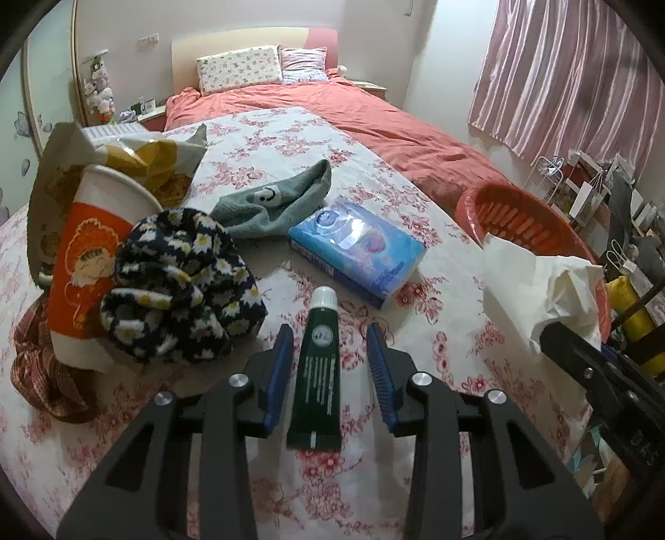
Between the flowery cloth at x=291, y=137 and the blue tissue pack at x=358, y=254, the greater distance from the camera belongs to the flowery cloth.
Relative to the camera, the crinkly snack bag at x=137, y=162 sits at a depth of 8.9 cm.
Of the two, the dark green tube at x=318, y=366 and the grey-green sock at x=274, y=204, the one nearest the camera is the dark green tube.
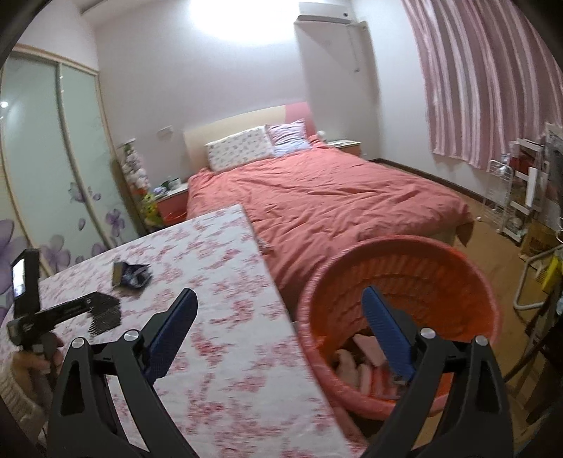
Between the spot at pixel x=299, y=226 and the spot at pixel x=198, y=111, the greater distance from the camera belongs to the spot at pixel x=198, y=111.
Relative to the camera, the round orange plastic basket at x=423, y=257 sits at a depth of 30.5 cm.
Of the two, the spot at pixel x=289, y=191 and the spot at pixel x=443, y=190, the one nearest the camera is the spot at pixel x=443, y=190.
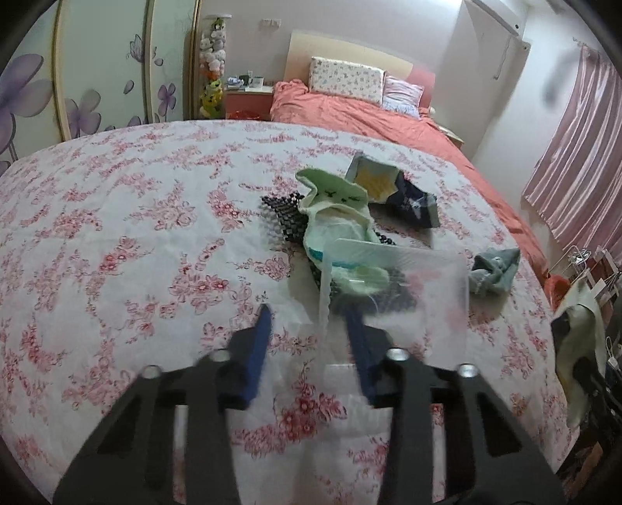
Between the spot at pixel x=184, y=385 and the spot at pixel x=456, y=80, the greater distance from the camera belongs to the spot at pixel x=456, y=80.
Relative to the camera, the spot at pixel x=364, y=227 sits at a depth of 18.8 cm.
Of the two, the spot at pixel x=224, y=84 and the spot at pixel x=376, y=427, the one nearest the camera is the spot at pixel x=376, y=427.
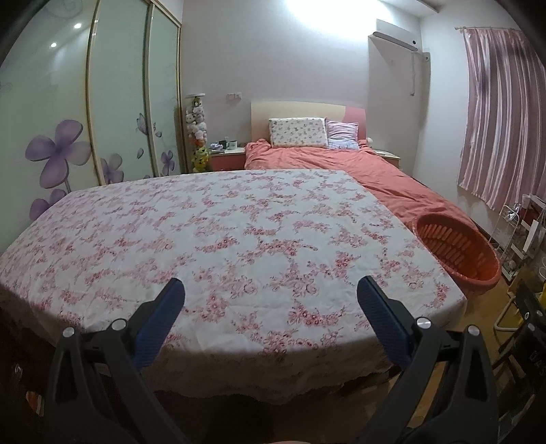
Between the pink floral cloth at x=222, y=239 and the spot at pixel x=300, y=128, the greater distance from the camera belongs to the spot at pixel x=300, y=128.
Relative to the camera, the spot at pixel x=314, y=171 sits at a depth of 66.4 cm.
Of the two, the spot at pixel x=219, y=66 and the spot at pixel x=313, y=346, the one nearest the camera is the spot at pixel x=313, y=346.
